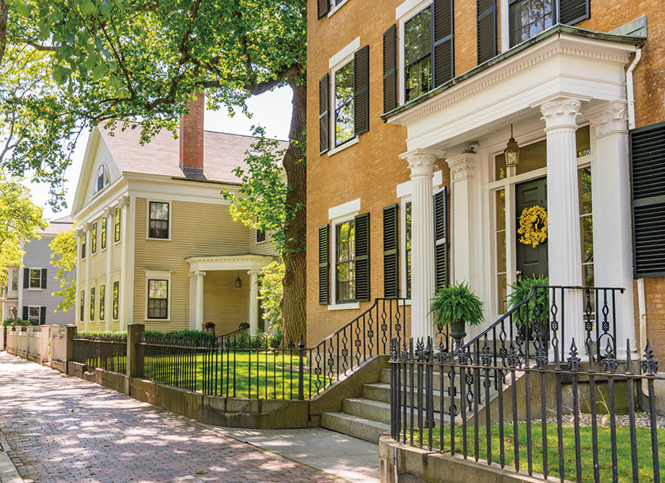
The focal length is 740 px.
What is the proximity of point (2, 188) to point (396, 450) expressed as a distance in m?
37.6

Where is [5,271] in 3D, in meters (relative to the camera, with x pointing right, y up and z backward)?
(-26.17, -2.37, -58.81)

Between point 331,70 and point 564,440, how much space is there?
37.3 ft

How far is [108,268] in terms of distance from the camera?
34.6 m

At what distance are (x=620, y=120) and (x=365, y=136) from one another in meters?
6.46

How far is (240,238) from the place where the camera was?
34781 mm

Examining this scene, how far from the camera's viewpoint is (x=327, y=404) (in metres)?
11.0

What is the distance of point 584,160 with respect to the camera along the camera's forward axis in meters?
9.76

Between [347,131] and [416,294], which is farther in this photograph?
[347,131]

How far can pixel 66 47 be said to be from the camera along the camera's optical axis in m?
8.02

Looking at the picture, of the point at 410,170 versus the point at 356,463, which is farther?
the point at 410,170

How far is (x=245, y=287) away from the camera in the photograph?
34.6m

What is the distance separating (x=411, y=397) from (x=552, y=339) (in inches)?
101

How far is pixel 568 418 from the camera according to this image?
26.5ft

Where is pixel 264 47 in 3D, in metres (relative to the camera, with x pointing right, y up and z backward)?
(-2.17, 6.14, -23.33)

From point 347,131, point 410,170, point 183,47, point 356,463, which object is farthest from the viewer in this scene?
point 183,47

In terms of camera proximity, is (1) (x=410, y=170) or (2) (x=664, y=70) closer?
(2) (x=664, y=70)

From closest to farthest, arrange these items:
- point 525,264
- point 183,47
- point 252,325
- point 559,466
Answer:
point 559,466 → point 525,264 → point 183,47 → point 252,325

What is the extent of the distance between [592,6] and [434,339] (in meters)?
5.48

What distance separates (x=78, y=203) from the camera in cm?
4147

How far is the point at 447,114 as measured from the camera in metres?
10.9

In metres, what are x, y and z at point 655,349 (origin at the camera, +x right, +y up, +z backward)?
(3.74, -1.25, -8.53)

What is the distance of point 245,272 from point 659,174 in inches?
1074
